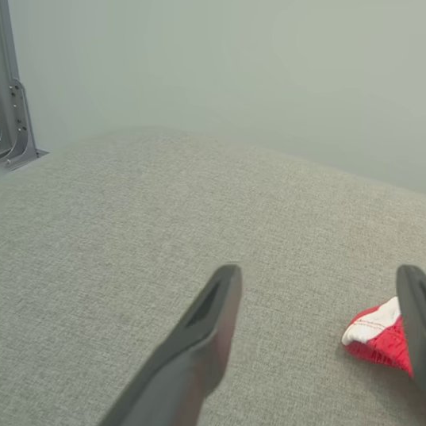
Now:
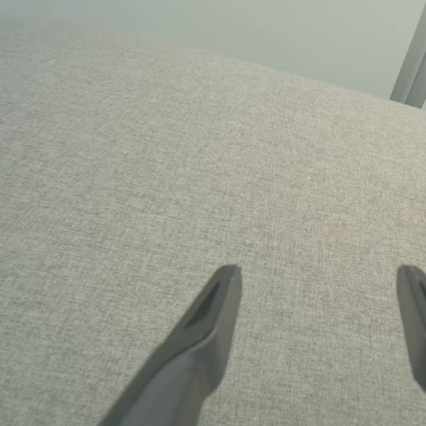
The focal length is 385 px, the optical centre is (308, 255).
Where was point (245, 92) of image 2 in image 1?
[328, 200]
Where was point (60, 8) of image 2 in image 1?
[172, 106]
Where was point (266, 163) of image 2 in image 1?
[346, 266]
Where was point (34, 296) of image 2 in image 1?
hidden
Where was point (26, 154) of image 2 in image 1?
[172, 252]
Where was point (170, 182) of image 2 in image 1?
[274, 280]
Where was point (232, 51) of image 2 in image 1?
[309, 145]
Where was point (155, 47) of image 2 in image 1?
[257, 158]
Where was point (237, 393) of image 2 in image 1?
out of view
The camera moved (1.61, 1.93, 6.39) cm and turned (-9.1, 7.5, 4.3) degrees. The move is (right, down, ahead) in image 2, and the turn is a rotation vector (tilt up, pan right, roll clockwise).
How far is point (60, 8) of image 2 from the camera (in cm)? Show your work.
Same point in image 1: (172, 106)
Lens distortion: too large to triangulate
Estimated depth ~ 65.5 cm
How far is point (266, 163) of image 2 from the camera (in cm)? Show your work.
Same point in image 1: (346, 266)
Lens distortion: small
With the camera's turn undone = (346, 266) rotated by (9.1, -7.5, -4.3) degrees = (294, 204)
Disparity in y = 204 - 163 = 41 px
Pixels from centre = 204 - 255 = -51 px
Depth = (focal length * move down - pixels from centre * move ahead) / disparity = (385 * 1.93 - (-51) * 6.39) / 41 = (743.05 - (-325.89)) / 41 = 1068.94 / 41 = 26.1 cm
